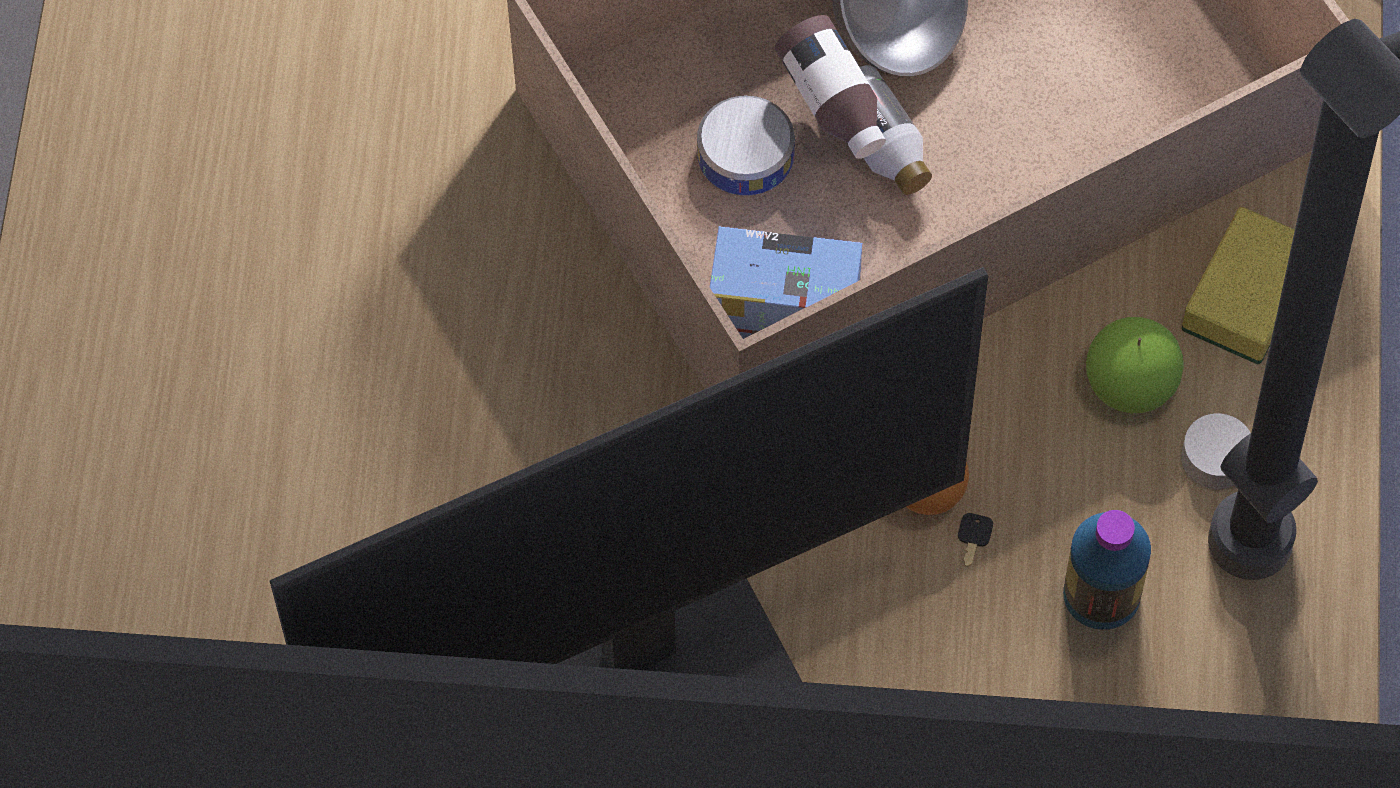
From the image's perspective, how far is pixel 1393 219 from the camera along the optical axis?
412.3 cm

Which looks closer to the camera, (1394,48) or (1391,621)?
(1394,48)

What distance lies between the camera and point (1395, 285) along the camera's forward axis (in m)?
4.088

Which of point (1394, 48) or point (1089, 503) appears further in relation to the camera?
point (1089, 503)

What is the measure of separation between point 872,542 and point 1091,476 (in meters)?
0.195

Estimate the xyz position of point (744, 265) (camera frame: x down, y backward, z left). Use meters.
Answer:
(-0.108, -3.317, -0.037)

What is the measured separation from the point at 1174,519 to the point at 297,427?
74.3 cm

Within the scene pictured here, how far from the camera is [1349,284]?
133.46 inches

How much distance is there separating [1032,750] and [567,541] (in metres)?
0.395

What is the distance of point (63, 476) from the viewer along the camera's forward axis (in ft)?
10.889

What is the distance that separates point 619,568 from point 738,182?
0.521 metres

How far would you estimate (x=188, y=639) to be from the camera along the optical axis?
2.742 m

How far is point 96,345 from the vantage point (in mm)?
3374

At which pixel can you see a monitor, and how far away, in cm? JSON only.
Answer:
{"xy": [669, 512], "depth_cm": 295.7}

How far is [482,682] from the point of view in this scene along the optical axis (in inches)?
107.32

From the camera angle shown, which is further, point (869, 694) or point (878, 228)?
point (878, 228)

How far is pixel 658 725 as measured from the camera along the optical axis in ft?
9.070

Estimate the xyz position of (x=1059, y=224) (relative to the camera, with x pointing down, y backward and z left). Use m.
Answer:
(-0.142, -3.298, -0.301)

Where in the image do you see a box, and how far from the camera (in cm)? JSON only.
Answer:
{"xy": [777, 274], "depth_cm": 331.3}
